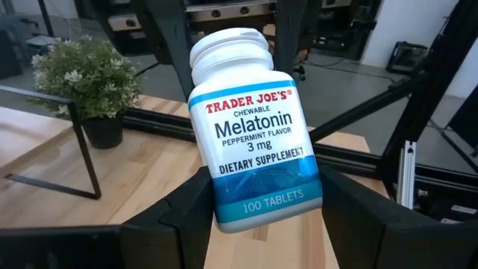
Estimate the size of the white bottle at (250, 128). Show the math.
Physical span ~ 8.5 cm
Edges: (226, 30), (273, 221)
Apparent span = sqrt((273 - 226)**2 + (221 - 30)**2) = 197 px
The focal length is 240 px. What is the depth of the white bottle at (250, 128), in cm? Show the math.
Distance from the camera = focal length * physical span / apparent span = 240 * 8.5 / 197 = 10.4 cm
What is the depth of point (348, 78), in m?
3.933
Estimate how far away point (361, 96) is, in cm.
332.1
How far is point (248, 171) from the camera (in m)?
0.095
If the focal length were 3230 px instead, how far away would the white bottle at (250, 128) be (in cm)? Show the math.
Distance from the camera = focal length * physical span / apparent span = 3230 * 8.5 / 197 = 139.4 cm
